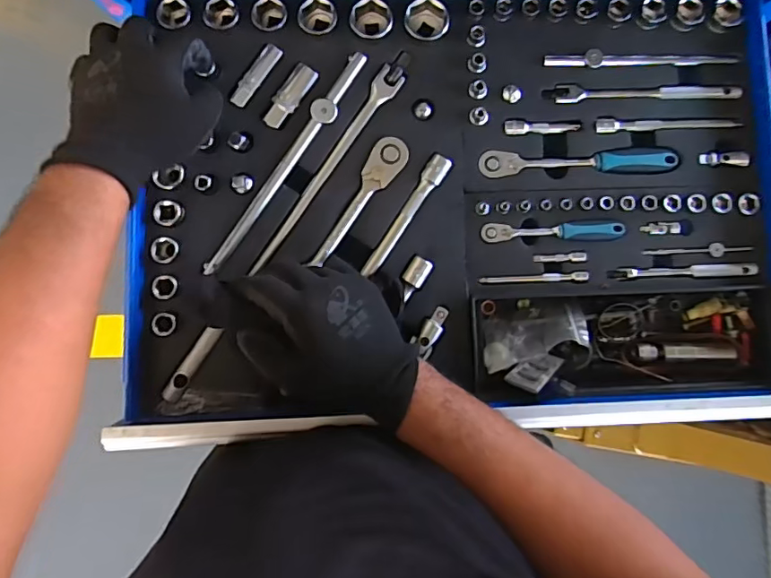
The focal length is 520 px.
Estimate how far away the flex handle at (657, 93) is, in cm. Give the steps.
Endpoints: (547, 93), (743, 93)
True size: about 18.9 cm
Size in the image = 743 - 547 = 196 px
Distance from the camera = focal length * true size / size in the image = 520 * 18.9 / 196 = 50.1 cm
